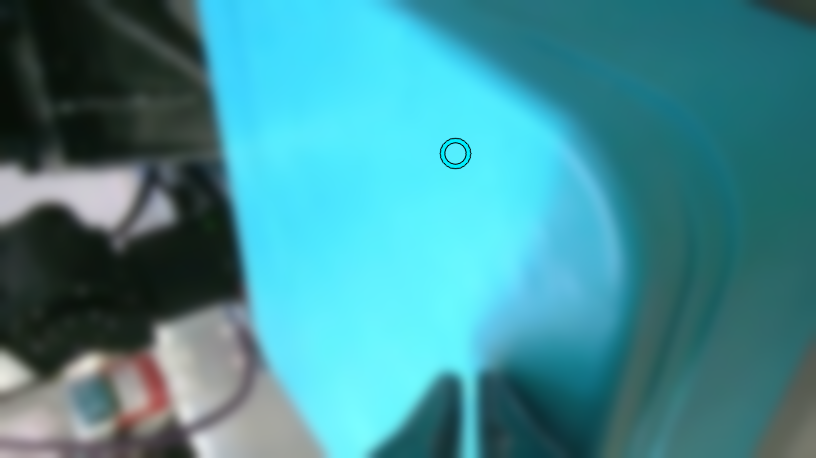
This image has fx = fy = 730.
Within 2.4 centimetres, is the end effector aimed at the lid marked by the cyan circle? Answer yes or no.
No
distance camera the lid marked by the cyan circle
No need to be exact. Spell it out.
Thirteen centimetres
